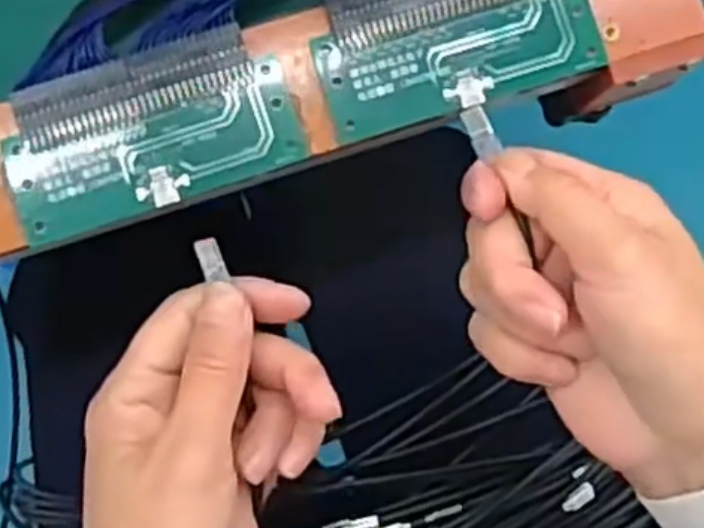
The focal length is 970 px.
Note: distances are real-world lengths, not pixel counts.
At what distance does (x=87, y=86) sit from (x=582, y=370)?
19.2cm

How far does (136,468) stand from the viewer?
299 mm

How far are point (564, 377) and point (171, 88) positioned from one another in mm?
165

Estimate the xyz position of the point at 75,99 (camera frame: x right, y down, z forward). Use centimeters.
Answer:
(-9.3, -5.5, 31.8)

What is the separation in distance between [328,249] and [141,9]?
0.718 feet

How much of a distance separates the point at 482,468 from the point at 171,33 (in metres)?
0.243

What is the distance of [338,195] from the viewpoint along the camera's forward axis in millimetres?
515

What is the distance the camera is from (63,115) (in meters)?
0.318

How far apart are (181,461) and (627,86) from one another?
0.648 ft

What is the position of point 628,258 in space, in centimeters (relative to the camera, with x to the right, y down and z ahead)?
(8.6, -0.2, 30.2)

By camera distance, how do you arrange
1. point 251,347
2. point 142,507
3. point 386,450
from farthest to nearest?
point 386,450 > point 251,347 > point 142,507

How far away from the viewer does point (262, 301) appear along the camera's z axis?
0.323 metres

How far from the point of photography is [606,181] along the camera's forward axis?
1.080 feet

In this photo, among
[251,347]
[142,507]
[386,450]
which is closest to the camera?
[142,507]

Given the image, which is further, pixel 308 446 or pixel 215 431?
pixel 308 446

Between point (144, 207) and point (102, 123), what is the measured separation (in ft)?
0.103

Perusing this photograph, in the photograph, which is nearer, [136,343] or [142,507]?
[142,507]

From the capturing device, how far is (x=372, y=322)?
0.526 meters

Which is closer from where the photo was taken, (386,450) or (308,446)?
(308,446)

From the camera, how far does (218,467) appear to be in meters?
0.300

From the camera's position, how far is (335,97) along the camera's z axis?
32.9 centimetres

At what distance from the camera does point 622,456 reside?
328mm

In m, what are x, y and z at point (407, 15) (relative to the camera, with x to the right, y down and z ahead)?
(0.019, -0.086, 0.330)
